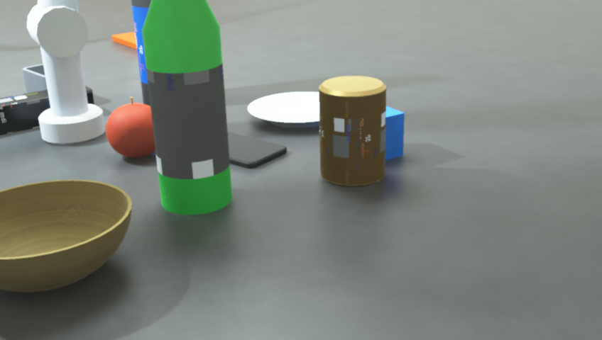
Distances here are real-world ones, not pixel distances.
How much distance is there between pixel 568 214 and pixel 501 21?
3.504ft

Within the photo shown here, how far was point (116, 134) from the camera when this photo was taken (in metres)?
0.855

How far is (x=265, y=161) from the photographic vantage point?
2.804 feet

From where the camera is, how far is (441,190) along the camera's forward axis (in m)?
0.767

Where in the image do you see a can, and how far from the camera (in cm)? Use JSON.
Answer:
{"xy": [352, 130], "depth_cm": 75.3}

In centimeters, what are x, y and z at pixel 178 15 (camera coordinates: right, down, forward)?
(-11.5, -14.5, 66.0)

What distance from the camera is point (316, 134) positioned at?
3.120 feet

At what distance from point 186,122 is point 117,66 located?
0.722 meters

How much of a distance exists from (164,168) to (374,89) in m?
0.235

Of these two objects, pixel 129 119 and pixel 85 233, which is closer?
pixel 85 233

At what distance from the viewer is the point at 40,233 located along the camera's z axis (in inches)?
26.38

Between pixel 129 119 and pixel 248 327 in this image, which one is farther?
pixel 129 119

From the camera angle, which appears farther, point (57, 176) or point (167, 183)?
point (57, 176)

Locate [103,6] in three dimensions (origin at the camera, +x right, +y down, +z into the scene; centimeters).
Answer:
(-58.1, -48.1, 207.3)

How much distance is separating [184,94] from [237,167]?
185 mm

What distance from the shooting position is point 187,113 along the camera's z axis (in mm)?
688

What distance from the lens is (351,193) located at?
2.521 ft

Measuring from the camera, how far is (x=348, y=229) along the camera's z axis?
688 millimetres
